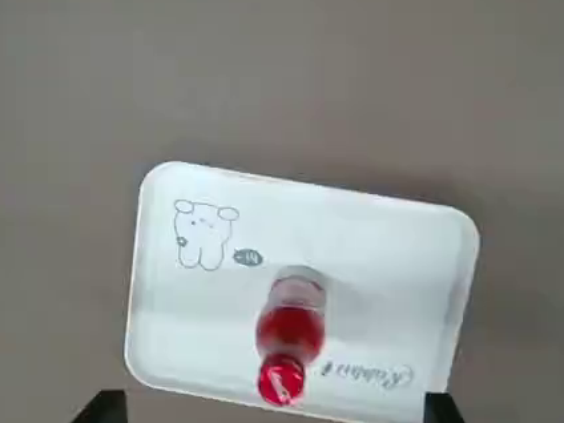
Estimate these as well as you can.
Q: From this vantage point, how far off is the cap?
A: 0.305 m
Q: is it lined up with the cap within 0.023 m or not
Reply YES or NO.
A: NO
